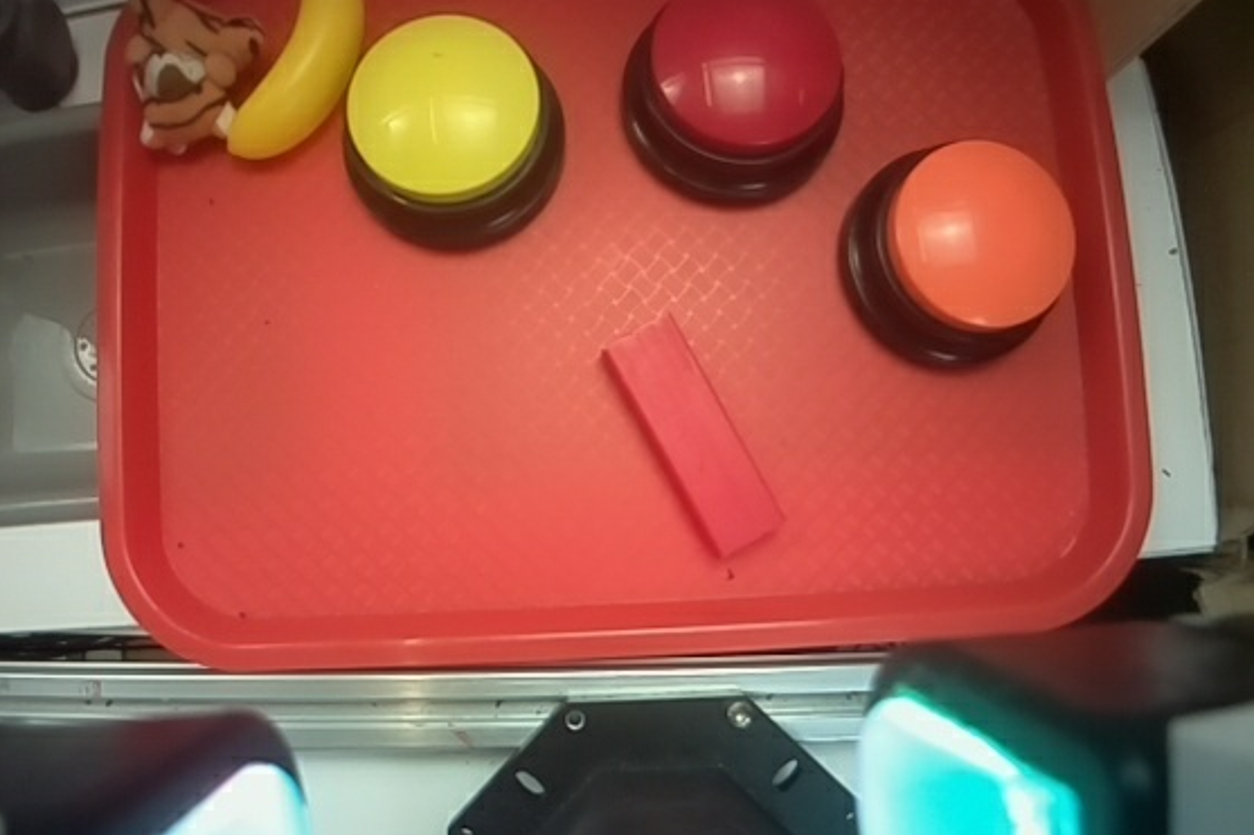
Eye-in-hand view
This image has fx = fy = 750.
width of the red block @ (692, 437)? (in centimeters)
2.9
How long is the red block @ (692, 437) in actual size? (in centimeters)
9.1
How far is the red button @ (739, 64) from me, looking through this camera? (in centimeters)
26.1
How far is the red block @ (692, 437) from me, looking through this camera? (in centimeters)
27.7
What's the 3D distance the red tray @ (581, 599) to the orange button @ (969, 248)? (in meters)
0.191
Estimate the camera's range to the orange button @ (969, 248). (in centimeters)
25.8
